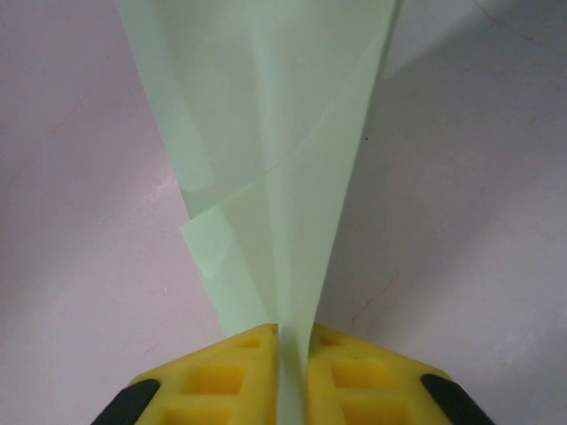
The real-world distance between the spot at <97, 58> and the spot at <490, 13> is approximately 137 mm.
In this photo, of the spot at <180, 77> and the spot at <373, 214>, the one closer to the camera is the spot at <373, 214>.
With the spot at <490, 13> set to zero depth, the spot at <97, 58> sits at 35 mm.
